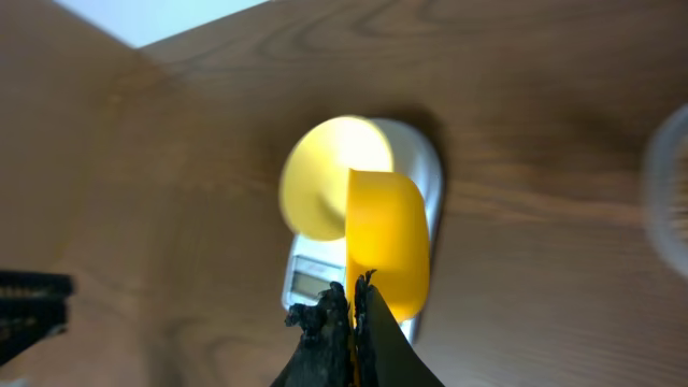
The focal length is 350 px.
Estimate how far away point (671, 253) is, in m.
0.190
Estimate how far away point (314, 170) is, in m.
0.363
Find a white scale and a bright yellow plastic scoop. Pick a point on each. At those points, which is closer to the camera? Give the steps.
White scale: at (316, 267), depth: about 37.6 cm
Bright yellow plastic scoop: at (388, 245), depth: about 11.3 cm
Depths: 11.3 < 37.6
Answer: bright yellow plastic scoop
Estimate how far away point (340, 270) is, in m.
0.358
